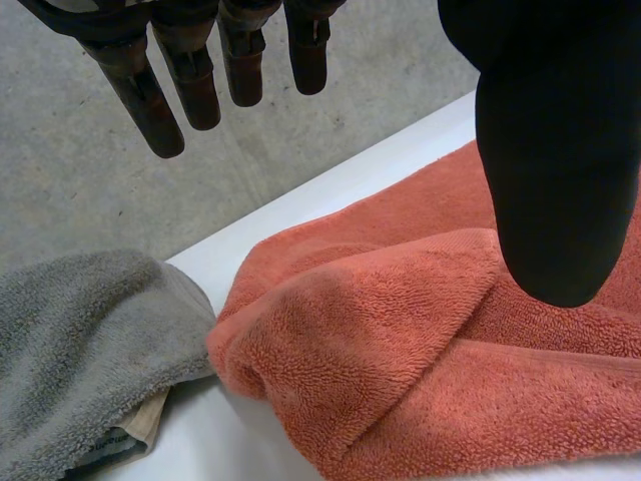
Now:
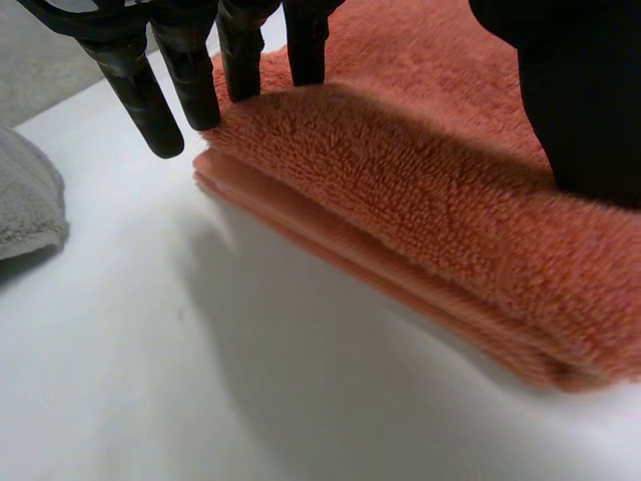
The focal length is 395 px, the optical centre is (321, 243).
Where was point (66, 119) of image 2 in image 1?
[193, 265]
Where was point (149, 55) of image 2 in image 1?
[251, 213]
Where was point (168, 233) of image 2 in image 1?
hidden
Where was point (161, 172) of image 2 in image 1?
hidden
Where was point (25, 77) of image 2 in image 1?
[159, 234]
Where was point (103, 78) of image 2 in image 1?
[214, 232]
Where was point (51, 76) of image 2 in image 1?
[177, 232]
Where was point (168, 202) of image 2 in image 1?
hidden
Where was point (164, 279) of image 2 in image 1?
hidden
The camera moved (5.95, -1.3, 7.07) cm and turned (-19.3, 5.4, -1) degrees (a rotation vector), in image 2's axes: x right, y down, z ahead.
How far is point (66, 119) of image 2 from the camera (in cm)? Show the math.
Match in image 1: (193, 265)
Lens distortion: small
Corrected for the turn = (193, 265) rotated by (19.3, -5.4, 1) degrees = (145, 124)
Parallax in x = 145 − 66 = 79 px
Pixels from centre = 145 − 321 = -176 px
Depth = (focal length × move right − pixels from centre × move ahead) / parallax = (395 × 5.95 − (-176) × 7.07) / 79 = (2350.25 − (-1244.32)) / 79 = 3594.57 / 79 = 45.5 cm
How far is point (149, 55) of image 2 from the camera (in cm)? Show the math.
Match in image 1: (251, 213)
Lens distortion: small
Corrected for the turn = (251, 213) rotated by (19.3, -5.4, 1) degrees = (205, 66)
Parallax in x = 205 − 149 = 56 px
Pixels from centre = 205 − 321 = -116 px
Depth = (focal length × move right − pixels from centre × move ahead) / parallax = (395 × 5.95 − (-116) × 7.07) / 56 = (2350.25 − (-820.12)) / 56 = 3170.37 / 56 = 56.6 cm
